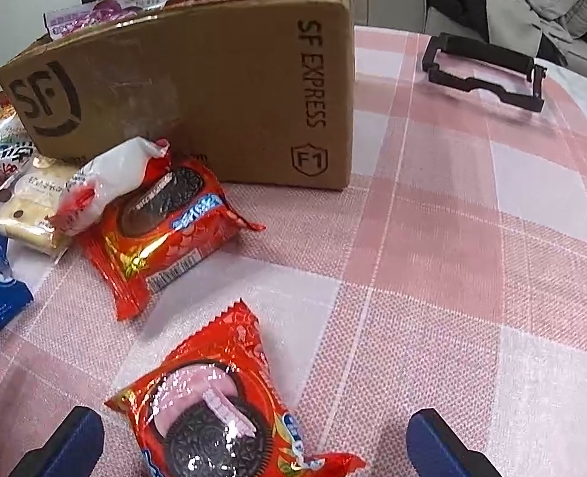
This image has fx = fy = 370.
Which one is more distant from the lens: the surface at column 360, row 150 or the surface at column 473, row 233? the surface at column 360, row 150
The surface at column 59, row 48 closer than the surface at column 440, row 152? yes
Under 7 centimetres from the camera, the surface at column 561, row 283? no
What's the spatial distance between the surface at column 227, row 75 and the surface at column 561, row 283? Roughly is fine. 19 centimetres
